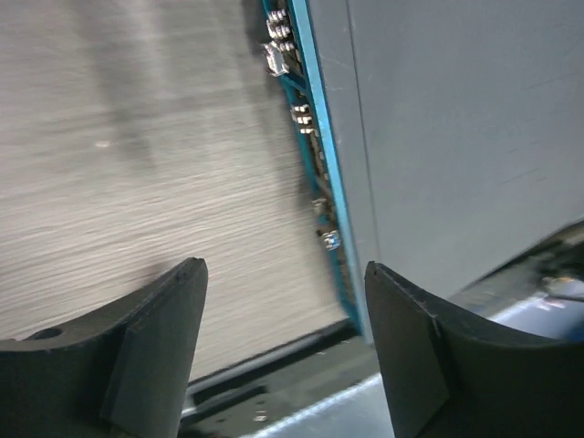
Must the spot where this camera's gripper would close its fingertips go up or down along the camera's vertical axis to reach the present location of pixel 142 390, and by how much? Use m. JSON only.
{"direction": "down", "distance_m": 0.022}

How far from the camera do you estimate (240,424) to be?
0.371m

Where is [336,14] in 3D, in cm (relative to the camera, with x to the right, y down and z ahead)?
(1.6, -7.6, 13.1)

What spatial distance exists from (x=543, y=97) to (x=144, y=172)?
0.233 metres

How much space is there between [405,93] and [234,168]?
0.317 feet

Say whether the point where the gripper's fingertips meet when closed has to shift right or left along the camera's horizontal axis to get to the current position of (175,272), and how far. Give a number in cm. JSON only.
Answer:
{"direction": "left", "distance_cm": 3.7}

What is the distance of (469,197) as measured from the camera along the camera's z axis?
0.789 ft

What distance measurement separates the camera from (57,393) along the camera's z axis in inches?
2.18

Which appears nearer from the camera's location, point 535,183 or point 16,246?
point 16,246

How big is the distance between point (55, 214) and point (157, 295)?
108 millimetres

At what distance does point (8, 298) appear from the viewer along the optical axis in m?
0.186

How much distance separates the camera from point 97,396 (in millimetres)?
64

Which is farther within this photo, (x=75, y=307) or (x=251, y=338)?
(x=251, y=338)

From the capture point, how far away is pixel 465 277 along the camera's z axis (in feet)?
1.017

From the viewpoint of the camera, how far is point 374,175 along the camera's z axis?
189 millimetres

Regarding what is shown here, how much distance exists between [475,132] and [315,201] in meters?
0.100

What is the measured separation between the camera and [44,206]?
0.167m

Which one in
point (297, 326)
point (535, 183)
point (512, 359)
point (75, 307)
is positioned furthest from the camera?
point (297, 326)

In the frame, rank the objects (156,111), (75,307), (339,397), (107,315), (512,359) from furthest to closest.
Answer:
1. (339,397)
2. (75,307)
3. (156,111)
4. (107,315)
5. (512,359)

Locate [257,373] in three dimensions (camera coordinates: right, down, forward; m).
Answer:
(-0.033, 0.146, 0.340)

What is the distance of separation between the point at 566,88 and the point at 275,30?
0.633 feet

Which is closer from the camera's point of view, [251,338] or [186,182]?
[186,182]

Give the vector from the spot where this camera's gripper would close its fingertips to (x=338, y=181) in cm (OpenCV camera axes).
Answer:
(2.7, -3.8, 3.1)

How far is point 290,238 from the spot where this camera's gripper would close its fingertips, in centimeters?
10.2

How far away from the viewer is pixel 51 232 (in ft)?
0.576

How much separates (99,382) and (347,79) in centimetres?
13.5

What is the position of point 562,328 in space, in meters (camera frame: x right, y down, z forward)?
(0.581, 0.232, 0.762)
